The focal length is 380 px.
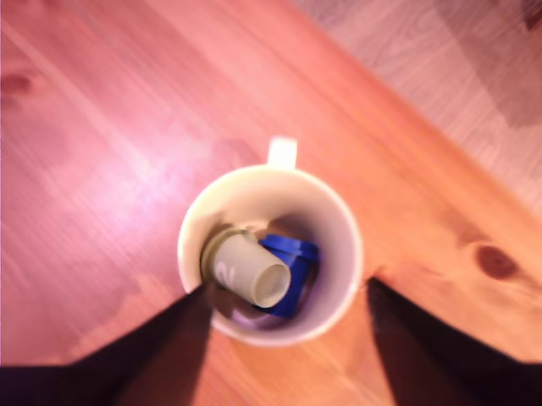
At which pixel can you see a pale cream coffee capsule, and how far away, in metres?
(246, 268), 0.173 metres

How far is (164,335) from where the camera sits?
91mm

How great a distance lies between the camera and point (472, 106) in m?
1.161

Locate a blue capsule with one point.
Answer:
(292, 270)

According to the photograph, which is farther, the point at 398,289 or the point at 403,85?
the point at 403,85

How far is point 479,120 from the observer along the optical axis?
1150 millimetres

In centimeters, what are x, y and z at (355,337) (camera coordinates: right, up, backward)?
(5.0, -8.2, -23.7)

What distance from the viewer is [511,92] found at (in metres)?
1.186

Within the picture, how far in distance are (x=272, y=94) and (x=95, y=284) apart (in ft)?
0.571

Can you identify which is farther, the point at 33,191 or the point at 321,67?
the point at 321,67

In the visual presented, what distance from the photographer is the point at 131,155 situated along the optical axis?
25.7cm

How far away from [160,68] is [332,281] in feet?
0.644

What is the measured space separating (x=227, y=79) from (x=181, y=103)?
3.8 centimetres

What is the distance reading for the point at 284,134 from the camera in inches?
10.67

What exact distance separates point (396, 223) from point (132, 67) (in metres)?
0.216

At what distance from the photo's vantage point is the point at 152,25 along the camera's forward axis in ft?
0.938

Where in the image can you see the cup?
(338, 229)

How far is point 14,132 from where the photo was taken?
0.254 meters

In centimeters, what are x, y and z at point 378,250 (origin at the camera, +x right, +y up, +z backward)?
(7.0, -3.0, -25.4)

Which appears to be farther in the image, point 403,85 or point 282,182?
point 403,85
